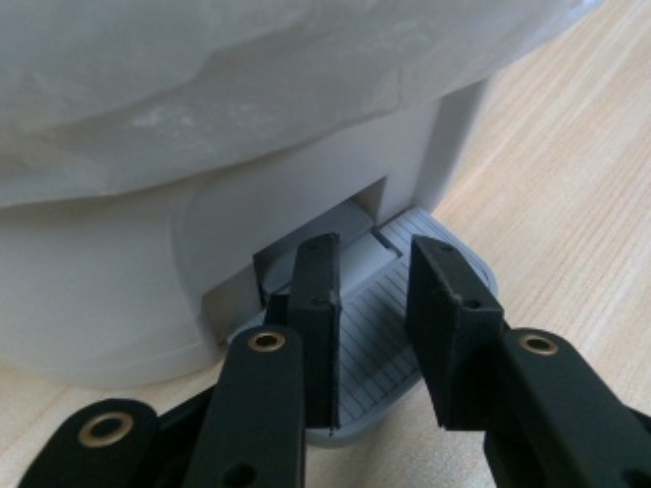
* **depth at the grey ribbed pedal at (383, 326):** 101 millimetres.
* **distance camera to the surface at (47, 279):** 65 millimetres.
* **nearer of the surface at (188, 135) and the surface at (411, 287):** The surface at (188, 135).
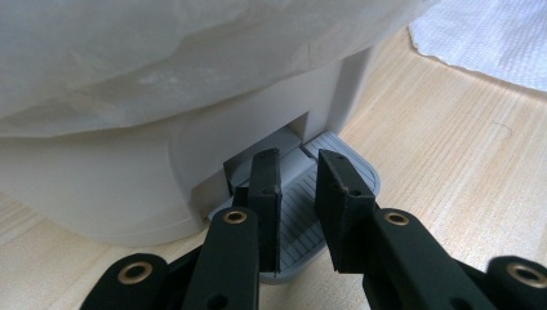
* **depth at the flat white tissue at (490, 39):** 203 millimetres.
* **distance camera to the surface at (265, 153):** 97 millimetres.
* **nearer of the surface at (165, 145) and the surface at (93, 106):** The surface at (93, 106).
